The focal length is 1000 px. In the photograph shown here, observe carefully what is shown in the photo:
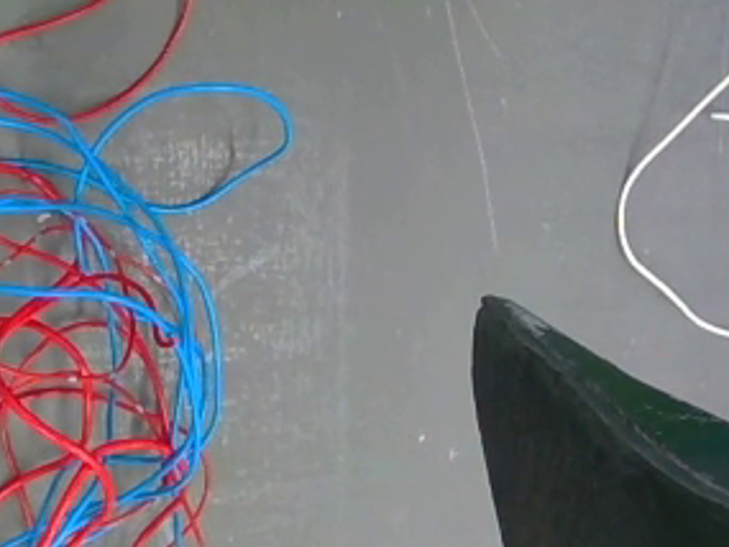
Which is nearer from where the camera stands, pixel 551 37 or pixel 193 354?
pixel 193 354

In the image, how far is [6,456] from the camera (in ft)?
1.002

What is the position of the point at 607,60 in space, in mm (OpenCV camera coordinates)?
(95, -85, 407)

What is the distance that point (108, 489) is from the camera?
0.289 meters

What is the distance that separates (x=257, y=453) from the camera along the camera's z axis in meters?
0.354

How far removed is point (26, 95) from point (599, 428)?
23.5 cm

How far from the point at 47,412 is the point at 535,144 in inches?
8.21

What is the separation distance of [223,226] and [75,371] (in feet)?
0.224

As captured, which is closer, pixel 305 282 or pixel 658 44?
pixel 305 282

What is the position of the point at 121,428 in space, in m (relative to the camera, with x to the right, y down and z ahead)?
(-0.080, 0.051, 0.324)

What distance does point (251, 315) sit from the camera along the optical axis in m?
0.344

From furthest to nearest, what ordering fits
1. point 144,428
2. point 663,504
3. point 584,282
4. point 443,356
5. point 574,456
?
point 584,282 → point 443,356 → point 144,428 → point 574,456 → point 663,504

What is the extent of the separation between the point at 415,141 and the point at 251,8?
8.0 cm

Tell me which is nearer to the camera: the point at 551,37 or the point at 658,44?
the point at 551,37

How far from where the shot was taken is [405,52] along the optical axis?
358mm

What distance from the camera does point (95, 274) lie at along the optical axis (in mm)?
287

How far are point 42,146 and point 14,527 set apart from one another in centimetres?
12.1

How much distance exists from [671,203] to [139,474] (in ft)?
0.812

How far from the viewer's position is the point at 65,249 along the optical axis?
304 millimetres

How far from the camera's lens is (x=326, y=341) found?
361 millimetres

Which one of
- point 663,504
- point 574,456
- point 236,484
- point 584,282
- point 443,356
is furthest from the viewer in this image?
point 584,282

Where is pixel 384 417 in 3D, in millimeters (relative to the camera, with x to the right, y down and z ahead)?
(6, 53, 379)

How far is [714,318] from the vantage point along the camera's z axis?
461 mm
